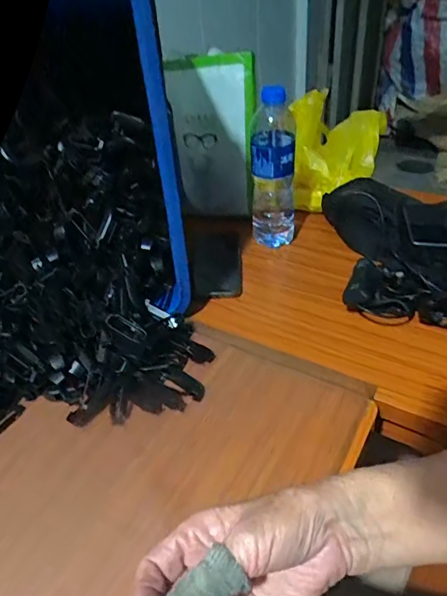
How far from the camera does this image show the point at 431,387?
1.683 ft

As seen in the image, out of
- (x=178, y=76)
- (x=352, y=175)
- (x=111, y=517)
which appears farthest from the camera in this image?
(x=352, y=175)

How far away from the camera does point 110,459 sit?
1.543 feet

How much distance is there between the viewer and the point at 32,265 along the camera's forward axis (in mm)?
581

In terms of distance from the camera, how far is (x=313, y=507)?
273 mm

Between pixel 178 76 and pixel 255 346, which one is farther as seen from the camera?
pixel 178 76

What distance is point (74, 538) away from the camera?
1.385 feet

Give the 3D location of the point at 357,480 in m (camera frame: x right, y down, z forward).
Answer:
(0.084, 0.115, 0.295)

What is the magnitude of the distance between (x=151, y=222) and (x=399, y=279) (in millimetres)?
310

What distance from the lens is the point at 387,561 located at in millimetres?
283

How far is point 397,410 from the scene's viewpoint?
1.625 feet

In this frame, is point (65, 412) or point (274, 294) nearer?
point (65, 412)

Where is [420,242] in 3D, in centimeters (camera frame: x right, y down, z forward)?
(26.8, -7.5, 63.7)

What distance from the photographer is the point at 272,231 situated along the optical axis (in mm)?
743

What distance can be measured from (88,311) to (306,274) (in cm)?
32.0

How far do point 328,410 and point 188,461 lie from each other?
153 mm

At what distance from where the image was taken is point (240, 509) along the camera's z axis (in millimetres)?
284

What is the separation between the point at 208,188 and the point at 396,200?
0.311 m

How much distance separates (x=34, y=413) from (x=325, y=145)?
884 mm

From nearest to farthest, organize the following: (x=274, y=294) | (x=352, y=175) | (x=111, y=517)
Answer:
(x=111, y=517) → (x=274, y=294) → (x=352, y=175)

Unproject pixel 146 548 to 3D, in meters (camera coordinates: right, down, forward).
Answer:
(-0.066, 0.216, 0.404)

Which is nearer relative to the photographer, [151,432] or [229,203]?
[151,432]

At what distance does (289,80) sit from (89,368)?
199.6 cm
